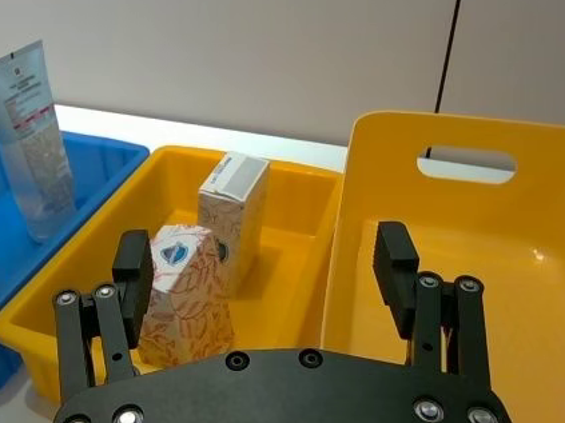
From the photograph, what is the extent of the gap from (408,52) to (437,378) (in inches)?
17.84

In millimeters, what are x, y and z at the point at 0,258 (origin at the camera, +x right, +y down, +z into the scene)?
(-241, 40, 434)

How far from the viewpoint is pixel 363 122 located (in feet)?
1.357

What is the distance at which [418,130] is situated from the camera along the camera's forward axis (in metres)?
0.421

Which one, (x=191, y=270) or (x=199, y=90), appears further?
(x=199, y=90)

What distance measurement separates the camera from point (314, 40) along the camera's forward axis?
0.539 metres

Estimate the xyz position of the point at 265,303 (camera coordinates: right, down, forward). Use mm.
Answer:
(-14, 72, 421)

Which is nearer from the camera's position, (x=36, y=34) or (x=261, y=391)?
(x=261, y=391)

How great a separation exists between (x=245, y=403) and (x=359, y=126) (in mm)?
323

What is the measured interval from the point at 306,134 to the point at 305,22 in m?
0.131

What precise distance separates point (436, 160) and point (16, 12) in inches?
21.06

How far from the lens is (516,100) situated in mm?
517

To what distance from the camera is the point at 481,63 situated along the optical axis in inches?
19.89

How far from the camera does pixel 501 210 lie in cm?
44.1

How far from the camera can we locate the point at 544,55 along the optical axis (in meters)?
0.486

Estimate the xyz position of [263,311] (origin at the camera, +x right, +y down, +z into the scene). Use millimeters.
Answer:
(-15, 78, 414)

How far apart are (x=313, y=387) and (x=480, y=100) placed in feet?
1.553

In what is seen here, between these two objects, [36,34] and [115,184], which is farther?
[36,34]

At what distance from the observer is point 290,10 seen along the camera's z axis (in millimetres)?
527

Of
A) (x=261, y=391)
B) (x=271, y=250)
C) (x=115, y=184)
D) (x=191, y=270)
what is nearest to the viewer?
(x=261, y=391)

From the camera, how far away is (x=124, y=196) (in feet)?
1.355

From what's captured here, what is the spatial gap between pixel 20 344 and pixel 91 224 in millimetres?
108

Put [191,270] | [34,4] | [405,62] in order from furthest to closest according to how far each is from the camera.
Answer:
[34,4]
[405,62]
[191,270]
